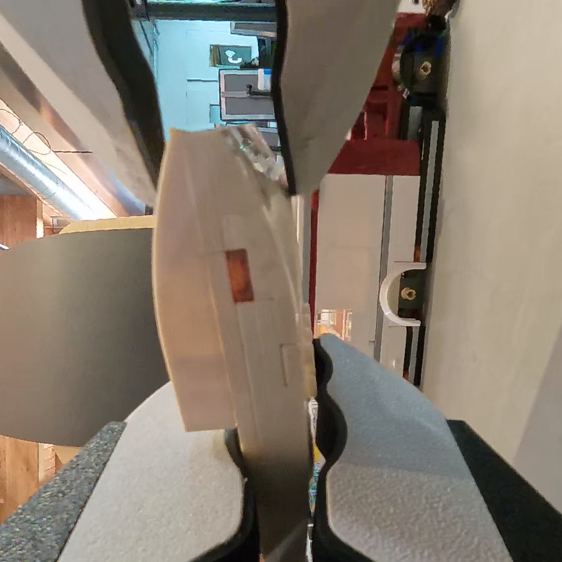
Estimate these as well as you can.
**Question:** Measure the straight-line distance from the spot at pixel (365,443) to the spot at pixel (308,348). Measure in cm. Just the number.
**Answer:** 2.4

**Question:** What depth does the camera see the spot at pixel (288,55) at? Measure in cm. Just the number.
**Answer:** 8.2

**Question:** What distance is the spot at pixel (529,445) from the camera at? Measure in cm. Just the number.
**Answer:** 13.9

